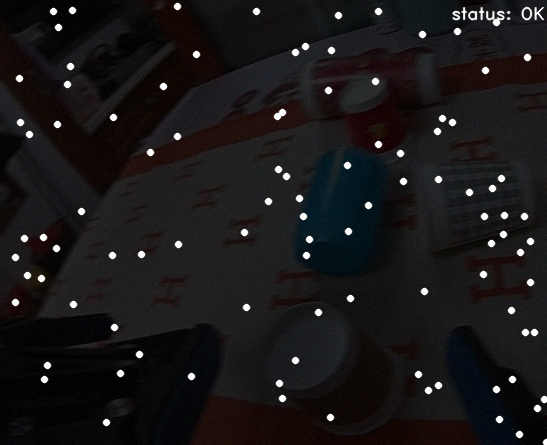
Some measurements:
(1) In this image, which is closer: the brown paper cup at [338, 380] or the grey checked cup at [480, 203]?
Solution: Pretty sure it's the brown paper cup.
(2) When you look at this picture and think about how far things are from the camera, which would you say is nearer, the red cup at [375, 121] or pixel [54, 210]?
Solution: I'd say the red cup at [375, 121].
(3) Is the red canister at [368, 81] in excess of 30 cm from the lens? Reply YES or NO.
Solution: YES
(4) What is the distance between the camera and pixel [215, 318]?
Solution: Estimated at 39.1 cm.
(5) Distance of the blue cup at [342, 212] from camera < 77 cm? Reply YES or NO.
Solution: YES
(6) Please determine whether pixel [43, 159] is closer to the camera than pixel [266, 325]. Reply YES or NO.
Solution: NO
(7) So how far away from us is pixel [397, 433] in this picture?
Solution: Maybe 22.5 cm.
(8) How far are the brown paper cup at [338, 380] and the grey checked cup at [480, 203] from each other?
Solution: They're about 16.8 cm apart.
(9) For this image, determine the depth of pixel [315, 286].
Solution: 35.2 cm.
